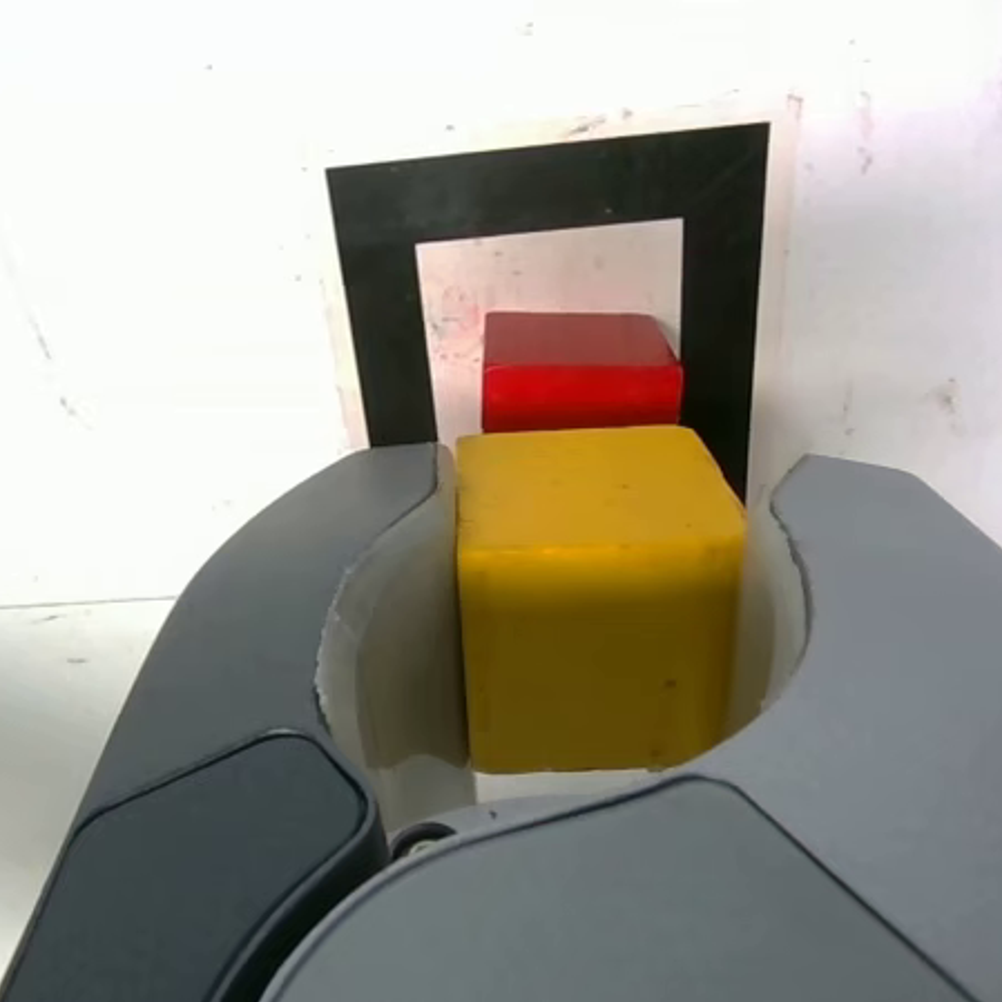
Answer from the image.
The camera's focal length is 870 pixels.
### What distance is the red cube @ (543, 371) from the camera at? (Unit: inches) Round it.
7 in.

